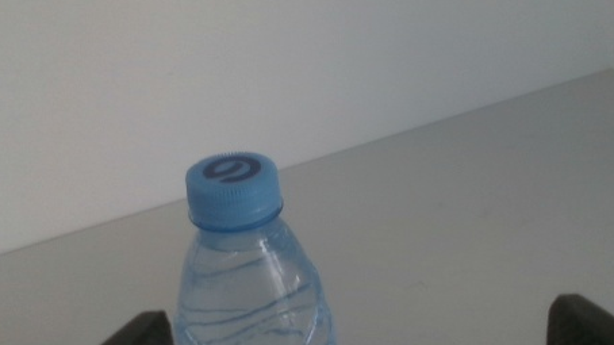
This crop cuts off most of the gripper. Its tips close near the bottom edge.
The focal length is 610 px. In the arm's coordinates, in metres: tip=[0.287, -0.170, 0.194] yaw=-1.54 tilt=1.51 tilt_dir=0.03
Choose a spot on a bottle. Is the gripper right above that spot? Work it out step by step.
Bottle: pixel (250, 333)
Spot straight below the gripper: below the image
Gap right in the image ≈ -0.040 m
Gap up in the image ≈ 0.081 m
Image right, in the arm's axes = (cos(yaw), sin(yaw)) = (cos(-1.54), sin(-1.54)) = (0.031, -1.000)
Image up, in the arm's axes = (-sin(yaw), cos(yaw)) = (1.000, 0.031)
Move = gap right × image right + gap up × image up = -0.040 × (0.031, -1.000) + 0.081 × (1.000, 0.031) = (0.080, 0.043) m
New position = tip + move = (0.287, -0.170) + (0.080, 0.043) = (0.367, -0.127) m
Length of the move = √(0.080² + 0.043²) = 0.091 m
Lined up (within 0.02 m)? 0.091 ≥ 0.02, so no
